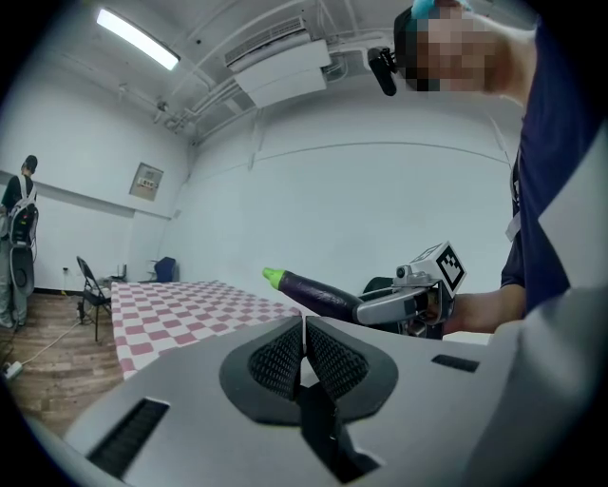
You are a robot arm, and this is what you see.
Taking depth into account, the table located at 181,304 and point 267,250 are 28.0 inches apart.
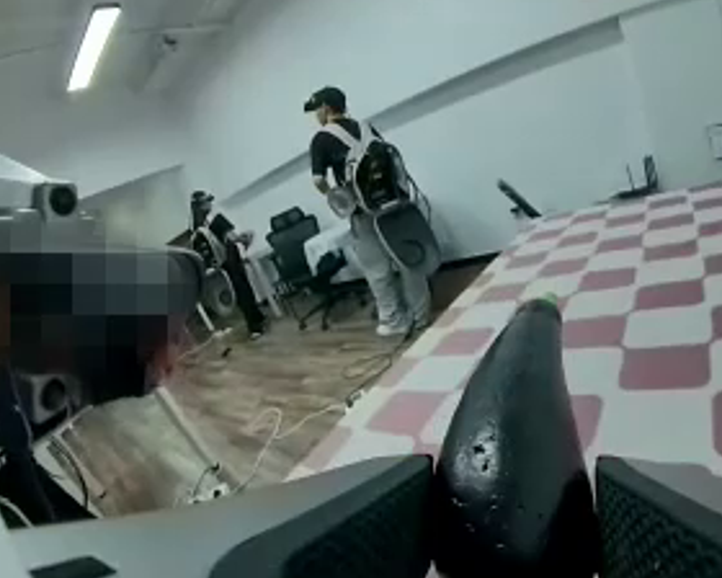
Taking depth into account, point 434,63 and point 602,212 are 76.4 inches apart.
